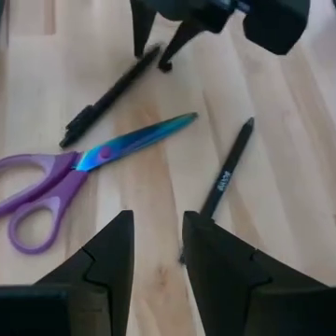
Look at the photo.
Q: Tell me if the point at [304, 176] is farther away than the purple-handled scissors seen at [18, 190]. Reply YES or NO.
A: YES.
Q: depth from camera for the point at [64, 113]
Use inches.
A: 9.8 in.
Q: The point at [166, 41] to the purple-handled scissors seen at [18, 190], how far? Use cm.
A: 19.9 cm.
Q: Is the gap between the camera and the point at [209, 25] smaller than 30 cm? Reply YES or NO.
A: YES.
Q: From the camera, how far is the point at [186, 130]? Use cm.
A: 26.9 cm.
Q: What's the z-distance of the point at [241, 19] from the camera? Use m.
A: 0.333 m.
